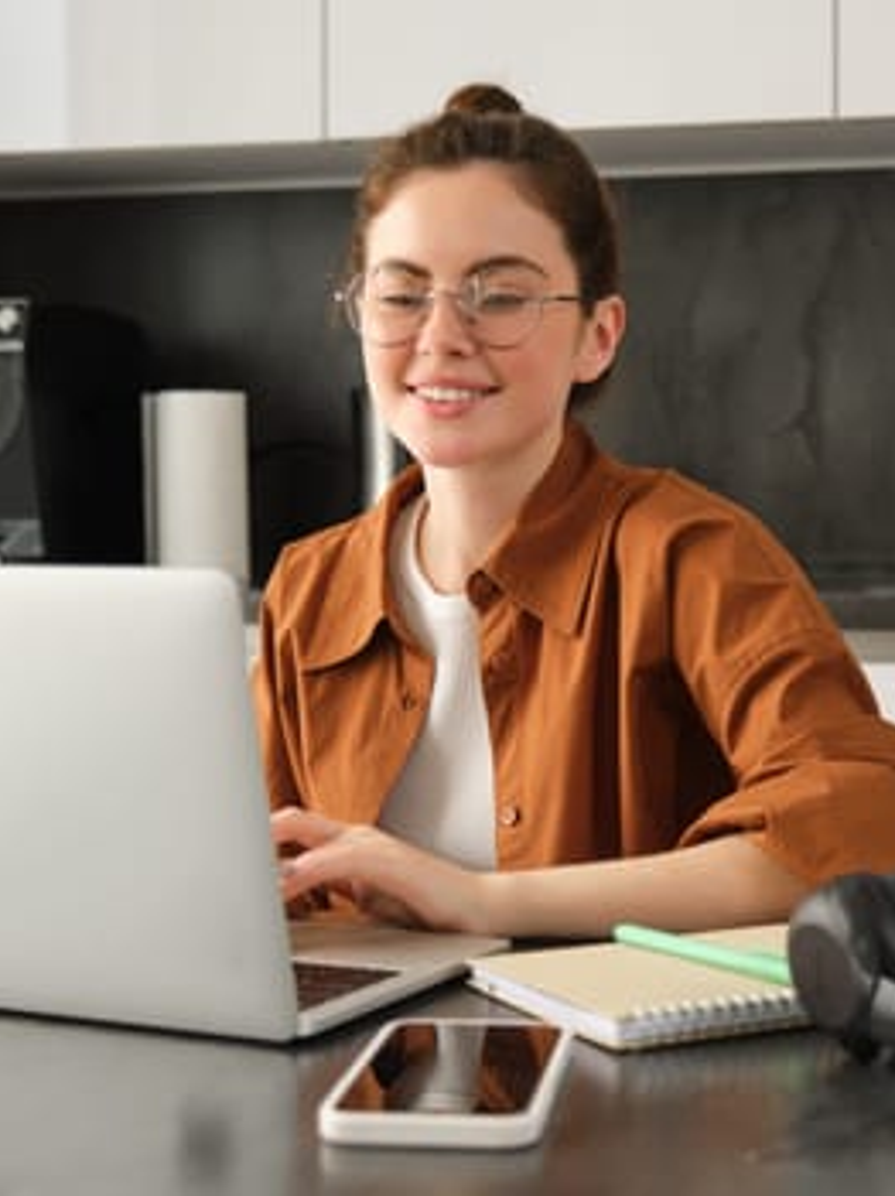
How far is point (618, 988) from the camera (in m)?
1.026
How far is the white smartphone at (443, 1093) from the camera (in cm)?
86.9
